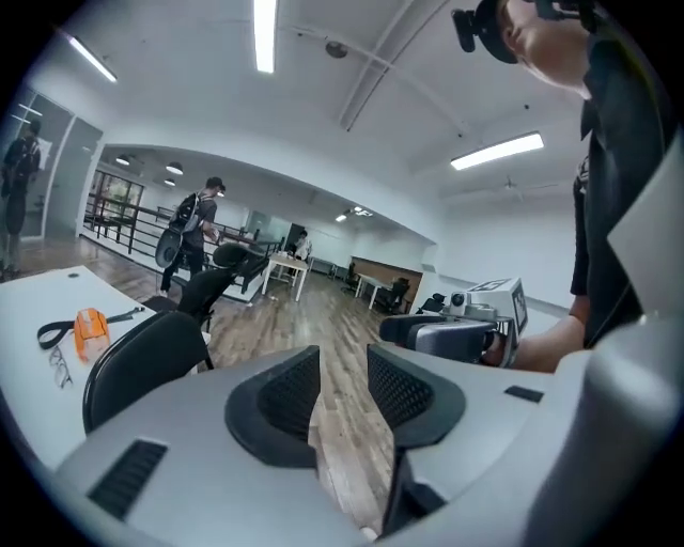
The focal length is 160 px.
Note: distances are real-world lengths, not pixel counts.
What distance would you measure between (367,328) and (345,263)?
3.43 metres

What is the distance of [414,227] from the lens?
2971 mm

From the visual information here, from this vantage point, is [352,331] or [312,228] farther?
[312,228]

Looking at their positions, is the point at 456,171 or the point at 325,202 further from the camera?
the point at 325,202

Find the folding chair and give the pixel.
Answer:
(145, 357)

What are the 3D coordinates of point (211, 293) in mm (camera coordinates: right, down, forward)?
(-782, 142, 806)

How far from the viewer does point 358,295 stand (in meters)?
5.62

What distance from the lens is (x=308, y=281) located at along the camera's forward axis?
17.963 feet

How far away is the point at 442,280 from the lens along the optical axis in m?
3.17

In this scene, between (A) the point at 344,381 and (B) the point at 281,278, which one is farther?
(B) the point at 281,278

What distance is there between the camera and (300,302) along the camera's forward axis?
3266 mm

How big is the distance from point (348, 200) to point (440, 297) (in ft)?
8.38

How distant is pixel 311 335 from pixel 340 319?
99.9 cm

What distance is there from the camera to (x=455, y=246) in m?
2.95

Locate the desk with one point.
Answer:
(37,299)

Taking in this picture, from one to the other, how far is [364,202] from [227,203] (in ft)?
17.76

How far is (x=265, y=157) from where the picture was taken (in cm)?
208.5

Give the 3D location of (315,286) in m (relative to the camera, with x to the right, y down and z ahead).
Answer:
(-0.829, 0.547, 5.055)

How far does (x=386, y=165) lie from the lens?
265.5 cm
